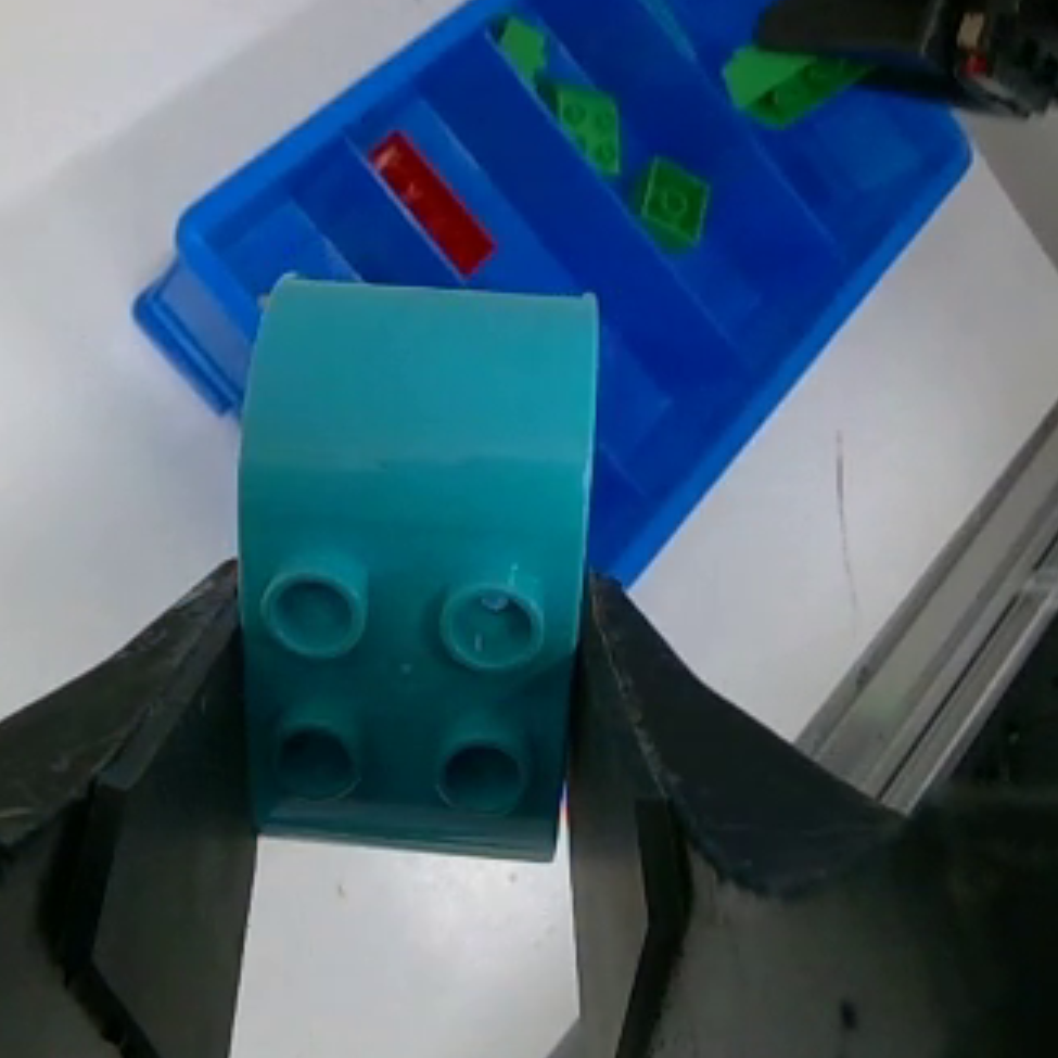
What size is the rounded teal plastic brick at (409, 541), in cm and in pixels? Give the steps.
Actual size ~ 5.9 cm
Edge pixels: (384, 843), (430, 291)
Size in the image = sqrt((430 - 384)**2 + (843 - 291)**2) = 554 px
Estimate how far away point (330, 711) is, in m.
0.128
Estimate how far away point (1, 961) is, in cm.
6.4
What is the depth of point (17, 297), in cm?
46.4
